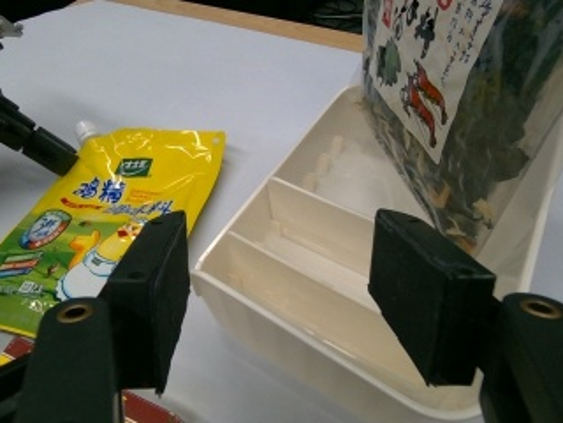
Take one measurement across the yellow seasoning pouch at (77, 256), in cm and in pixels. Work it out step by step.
Physical size ≈ 20.6 cm
Opposite edges: (13, 332), (185, 131)
Size in the image = √((185 − 13)² + (332 − 131)²) = 265 px
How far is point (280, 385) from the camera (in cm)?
22.3
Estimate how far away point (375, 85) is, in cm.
24.9
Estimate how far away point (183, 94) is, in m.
0.42
